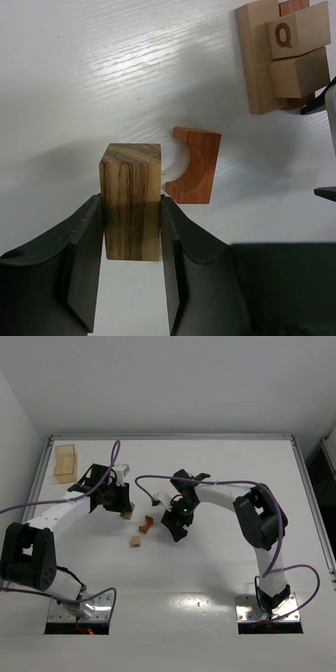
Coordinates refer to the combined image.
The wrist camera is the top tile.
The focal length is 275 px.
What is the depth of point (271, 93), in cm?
23.7
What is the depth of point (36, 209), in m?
0.221
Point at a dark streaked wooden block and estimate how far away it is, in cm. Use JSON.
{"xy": [131, 175], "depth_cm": 13.0}
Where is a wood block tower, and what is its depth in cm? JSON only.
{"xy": [285, 56], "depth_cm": 21.4}
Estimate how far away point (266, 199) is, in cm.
28.3
